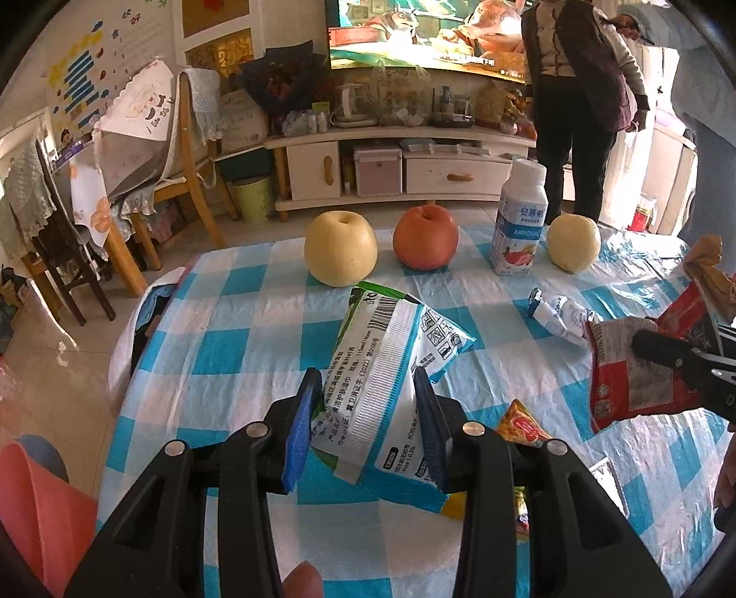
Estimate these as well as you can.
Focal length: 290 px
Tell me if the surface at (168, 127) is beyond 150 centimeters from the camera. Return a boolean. false
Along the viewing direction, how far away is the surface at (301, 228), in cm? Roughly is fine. The camera sees the surface at (301, 228) at a depth of 132 centimeters.
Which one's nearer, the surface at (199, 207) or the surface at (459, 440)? Looking at the surface at (199, 207) and the surface at (459, 440), the camera sits closer to the surface at (459, 440).
